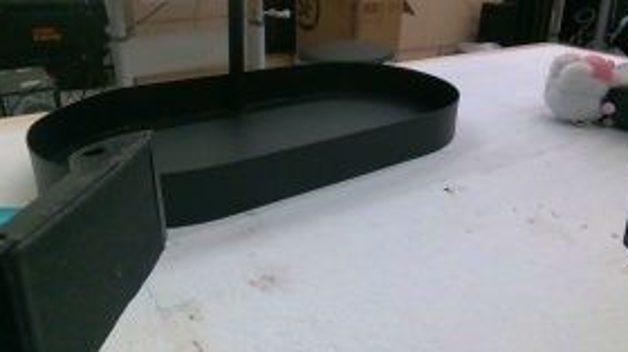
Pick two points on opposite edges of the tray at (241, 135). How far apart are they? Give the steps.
Real span ≈ 25.5 cm
Opposite edges: (34, 171), (457, 117)
Span in the image = √((457 − 34)² + (171 − 117)²) = 426 px
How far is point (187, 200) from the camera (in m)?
0.235
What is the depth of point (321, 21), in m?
2.544
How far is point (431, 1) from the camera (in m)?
3.322
